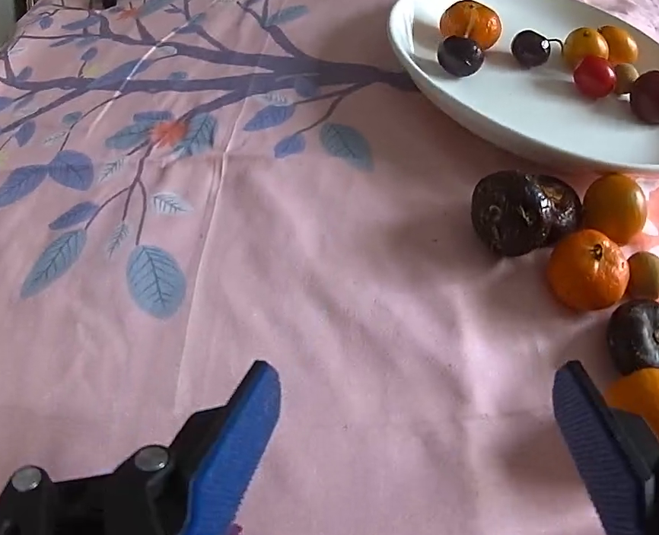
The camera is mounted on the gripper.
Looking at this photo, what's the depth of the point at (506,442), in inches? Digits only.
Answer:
6
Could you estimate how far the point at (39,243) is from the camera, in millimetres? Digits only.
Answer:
223
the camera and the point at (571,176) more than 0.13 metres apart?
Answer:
Yep.
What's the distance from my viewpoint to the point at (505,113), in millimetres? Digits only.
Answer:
269
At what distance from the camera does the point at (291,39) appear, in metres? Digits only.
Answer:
0.33
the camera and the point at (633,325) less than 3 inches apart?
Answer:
Nope.
